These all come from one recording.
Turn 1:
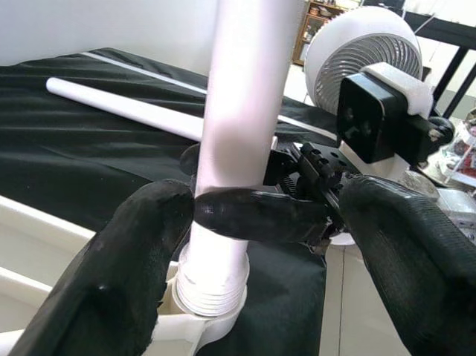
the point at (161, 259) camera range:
2.9 inches.
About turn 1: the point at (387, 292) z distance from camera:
3.0 inches.
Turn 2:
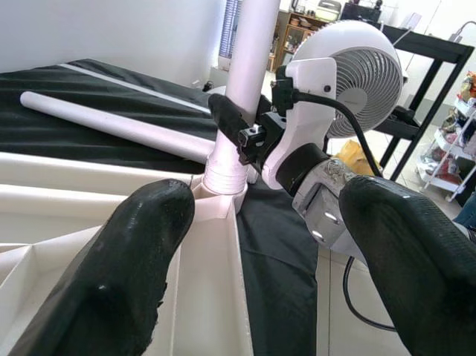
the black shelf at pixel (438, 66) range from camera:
38.5 inches.
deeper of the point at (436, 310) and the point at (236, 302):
The point at (236, 302).
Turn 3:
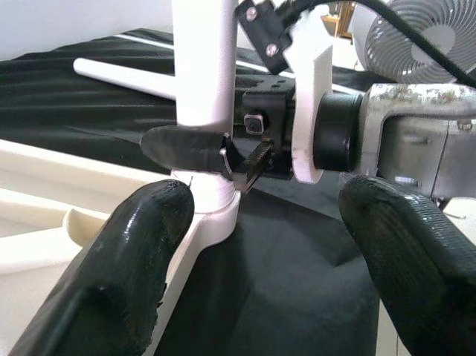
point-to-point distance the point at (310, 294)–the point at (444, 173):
6.4 inches.
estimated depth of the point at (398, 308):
2.8 inches.
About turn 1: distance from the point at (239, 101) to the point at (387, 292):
3.7 inches.
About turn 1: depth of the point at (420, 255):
2.5 inches.
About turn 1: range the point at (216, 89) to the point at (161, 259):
3.5 inches.
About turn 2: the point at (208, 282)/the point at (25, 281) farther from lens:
The point at (208, 282).
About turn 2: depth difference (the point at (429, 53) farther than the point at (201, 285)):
25.0 inches.
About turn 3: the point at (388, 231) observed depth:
2.9 inches.
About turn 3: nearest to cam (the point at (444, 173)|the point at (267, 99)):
The point at (444, 173).
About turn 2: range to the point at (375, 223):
3.2 inches.
